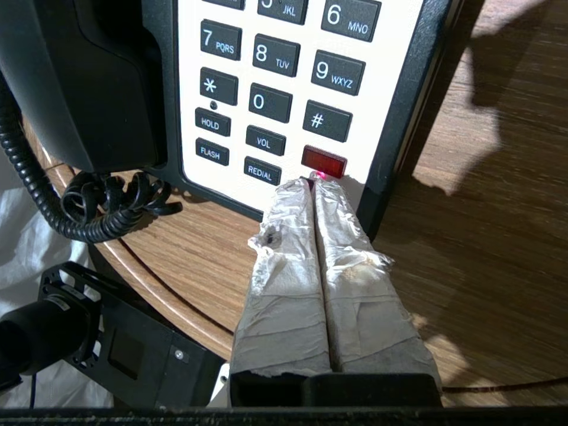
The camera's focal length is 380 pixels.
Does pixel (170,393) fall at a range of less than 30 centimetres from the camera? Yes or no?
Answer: No
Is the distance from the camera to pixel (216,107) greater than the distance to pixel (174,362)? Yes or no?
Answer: No
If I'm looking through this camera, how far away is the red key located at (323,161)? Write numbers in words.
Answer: Twelve centimetres
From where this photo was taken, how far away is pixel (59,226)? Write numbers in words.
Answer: Twenty-three centimetres
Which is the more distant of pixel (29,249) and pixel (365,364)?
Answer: Pixel (29,249)
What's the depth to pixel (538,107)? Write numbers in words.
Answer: Twelve centimetres
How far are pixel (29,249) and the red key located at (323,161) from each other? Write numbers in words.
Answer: Sixty-four centimetres
